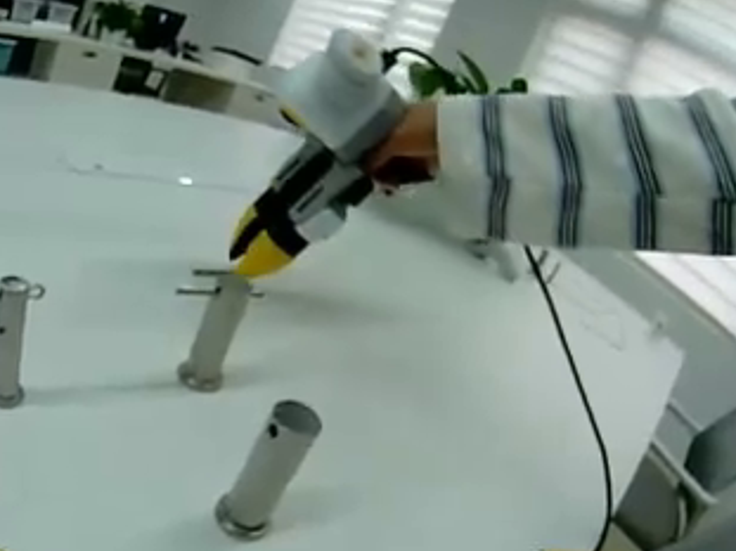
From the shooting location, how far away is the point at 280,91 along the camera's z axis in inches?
12.88

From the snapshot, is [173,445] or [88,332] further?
[88,332]

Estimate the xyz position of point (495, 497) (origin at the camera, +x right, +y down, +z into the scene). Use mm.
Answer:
(92, 144, 306)

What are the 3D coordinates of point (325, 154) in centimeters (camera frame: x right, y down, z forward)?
(-3.0, -9.4, 38.1)

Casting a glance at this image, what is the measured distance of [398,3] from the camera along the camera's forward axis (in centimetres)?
323.7

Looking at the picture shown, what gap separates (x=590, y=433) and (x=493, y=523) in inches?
10.36

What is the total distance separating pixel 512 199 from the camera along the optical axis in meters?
0.340

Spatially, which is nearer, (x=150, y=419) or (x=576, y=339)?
(x=150, y=419)

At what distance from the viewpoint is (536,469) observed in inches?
14.33

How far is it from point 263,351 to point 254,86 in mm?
3105

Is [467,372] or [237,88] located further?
[237,88]

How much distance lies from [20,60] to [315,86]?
4.774 meters

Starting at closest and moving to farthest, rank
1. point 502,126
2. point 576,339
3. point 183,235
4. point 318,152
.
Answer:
point 502,126
point 318,152
point 183,235
point 576,339

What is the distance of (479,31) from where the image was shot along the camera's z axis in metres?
2.823

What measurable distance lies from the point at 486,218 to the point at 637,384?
0.651 meters

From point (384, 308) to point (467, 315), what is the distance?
159mm

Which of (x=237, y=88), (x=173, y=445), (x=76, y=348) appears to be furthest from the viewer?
(x=237, y=88)

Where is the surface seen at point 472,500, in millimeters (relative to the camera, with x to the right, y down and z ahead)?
(71, 138, 291)

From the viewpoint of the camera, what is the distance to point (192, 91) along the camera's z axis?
3273mm

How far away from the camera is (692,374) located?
1.991 metres

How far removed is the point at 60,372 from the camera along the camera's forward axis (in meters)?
0.217

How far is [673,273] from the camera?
6.860ft

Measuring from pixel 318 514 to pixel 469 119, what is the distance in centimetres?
26.9
